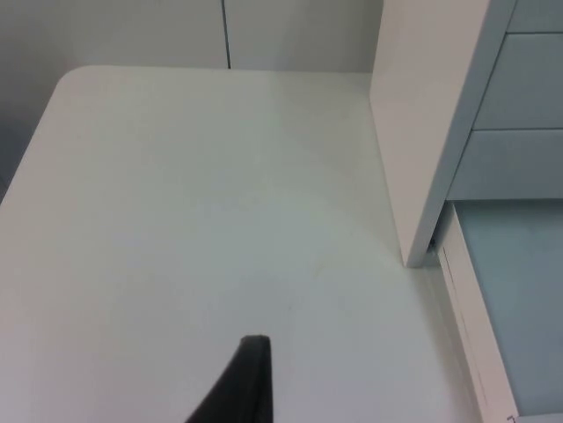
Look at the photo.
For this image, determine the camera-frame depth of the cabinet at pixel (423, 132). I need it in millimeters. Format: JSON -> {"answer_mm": 435}
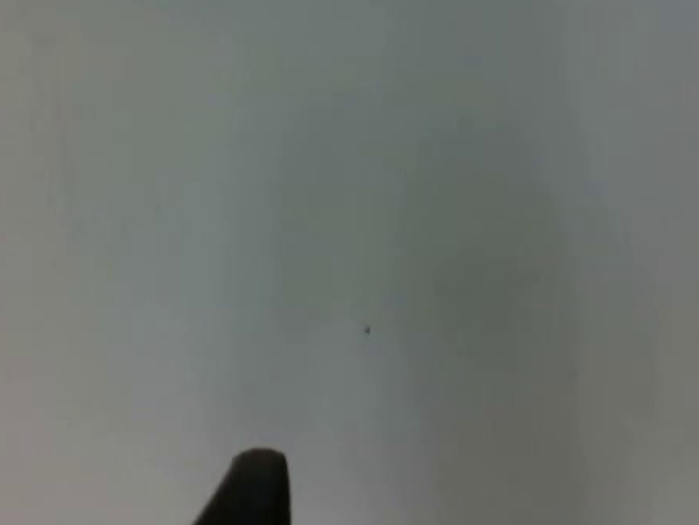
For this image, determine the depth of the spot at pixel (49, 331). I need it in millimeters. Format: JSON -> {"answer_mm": 347}
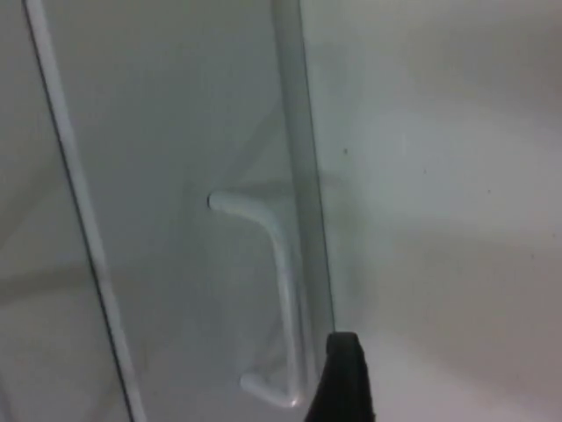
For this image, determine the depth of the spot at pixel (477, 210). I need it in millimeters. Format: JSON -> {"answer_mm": 166}
